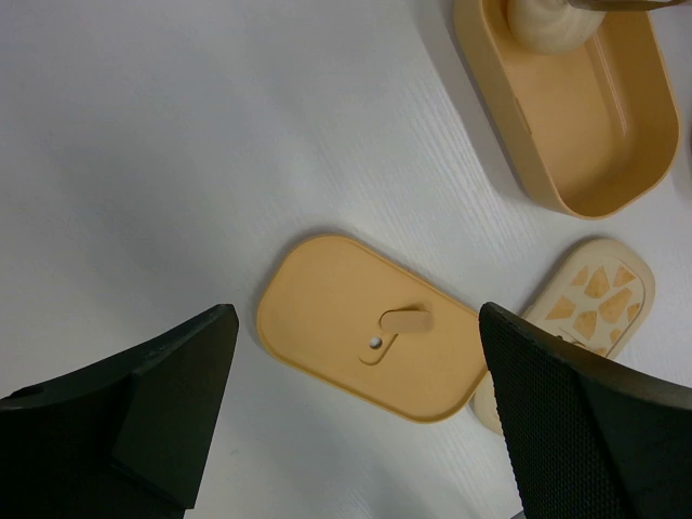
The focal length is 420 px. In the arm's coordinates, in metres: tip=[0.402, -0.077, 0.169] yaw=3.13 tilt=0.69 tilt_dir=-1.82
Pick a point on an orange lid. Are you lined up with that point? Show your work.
Orange lid: pixel (373, 330)
Where the gripper would land if lowered vertically: (316, 247)
Gap right in the picture ≈ 0.041 m
Gap up in the picture ≈ -0.065 m
Picture right, in the arm's axes = (cos(yaw), sin(yaw)) = (cos(3.13), sin(3.13)) = (-1.000, 0.012)
Picture up, in the arm's axes = (-sin(yaw), cos(yaw)) = (-0.012, -1.000)
Move = gap right × picture right + gap up × picture up = 0.041 × (-1.000, 0.012) + (-0.065) × (-0.012, -1.000) = (-0.040, 0.065) m
Target = tip + move = (0.402, -0.077) + (-0.040, 0.065) = (0.362, -0.012) m
Length of the move = √((-0.040)² + 0.065²) = 0.076 m
Lined up (within 0.02 m)? 0.076 ≥ 0.02, so no
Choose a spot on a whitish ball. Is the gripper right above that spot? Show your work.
Whitish ball: pixel (549, 24)
Where the gripper would land if lowered vertically: (316, 247)
Gap right in the picture ≈ 0.137 m
Gap up in the picture ≈ 0.137 m
Picture right, in the arm's axes = (cos(yaw), sin(yaw)) = (cos(3.13), sin(3.13)) = (-1.000, 0.012)
Picture up, in the arm's axes = (-sin(yaw), cos(yaw)) = (-0.012, -1.000)
Move = gap right × picture right + gap up × picture up = 0.137 × (-1.000, 0.012) + 0.137 × (-0.012, -1.000) = (-0.139, -0.135) m
Target = tip + move = (0.402, -0.077) + (-0.139, -0.135) = (0.263, -0.212) m
Length of the move = √((-0.139)² + (-0.135)²) = 0.194 m
Lined up (within 0.02 m)? 0.194 ≥ 0.02, so no
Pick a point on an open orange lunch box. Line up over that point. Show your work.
Open orange lunch box: pixel (589, 119)
Where the gripper would land if lowered vertically: (316, 247)
Gap right in the picture ≈ 0.205 m
Gap up in the picture ≈ 0.089 m
Picture right, in the arm's axes = (cos(yaw), sin(yaw)) = (cos(3.13), sin(3.13)) = (-1.000, 0.012)
Picture up, in the arm's axes = (-sin(yaw), cos(yaw)) = (-0.012, -1.000)
Move = gap right × picture right + gap up × picture up = 0.205 × (-1.000, 0.012) + 0.089 × (-0.012, -1.000) = (-0.206, -0.087) m
Target = tip + move = (0.402, -0.077) + (-0.206, -0.087) = (0.196, -0.164) m
Length of the move = √((-0.206)² + (-0.087)²) = 0.224 m
Lined up before the move (within 0.02 m)? 0.224 ≥ 0.02, so no
